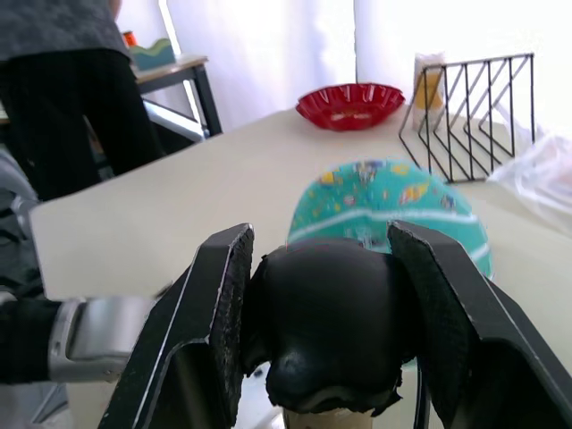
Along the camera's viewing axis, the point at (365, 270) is 3.0 inches out.
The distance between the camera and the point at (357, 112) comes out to 30.8 inches.
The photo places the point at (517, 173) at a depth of 17.2 inches.
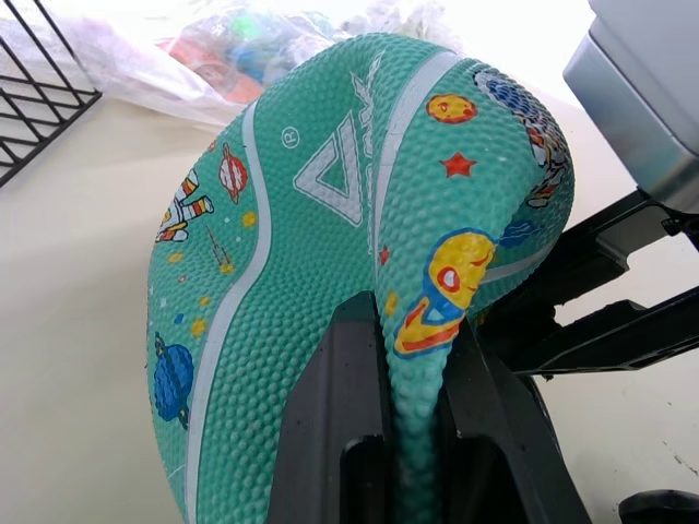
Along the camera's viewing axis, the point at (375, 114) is 3.7 inches out.
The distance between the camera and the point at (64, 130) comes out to 13.2 inches.
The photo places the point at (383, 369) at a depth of 2.6 inches.
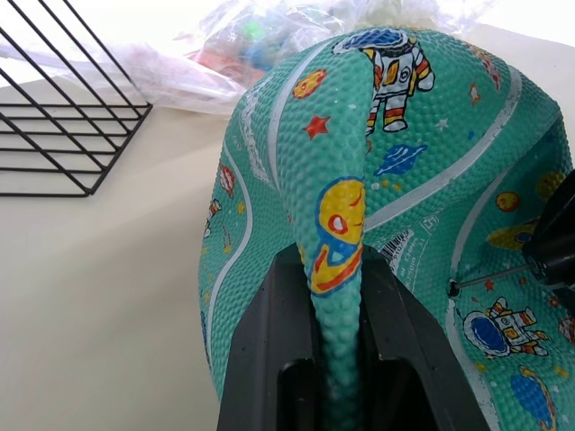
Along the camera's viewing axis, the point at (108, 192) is 12.1 inches out.
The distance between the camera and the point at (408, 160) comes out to 4.0 inches.
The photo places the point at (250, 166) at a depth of 4.6 inches.
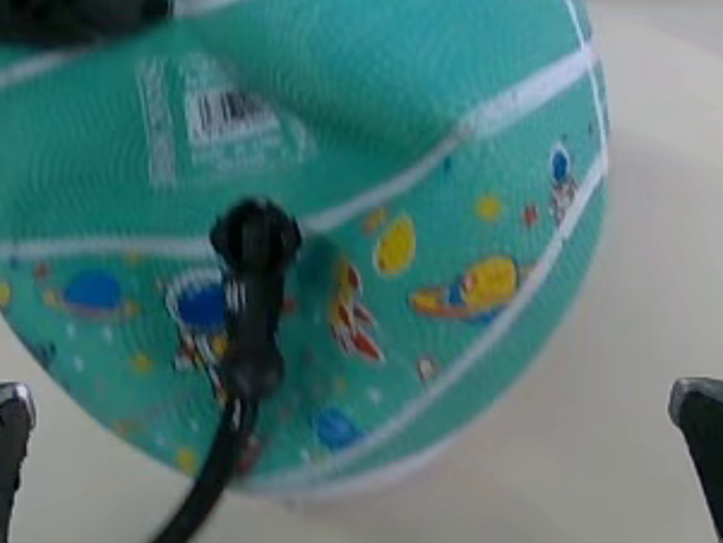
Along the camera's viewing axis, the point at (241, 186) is 9.4 inches out.
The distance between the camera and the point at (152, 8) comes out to 9.5 inches.
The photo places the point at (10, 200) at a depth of 9.7 inches.
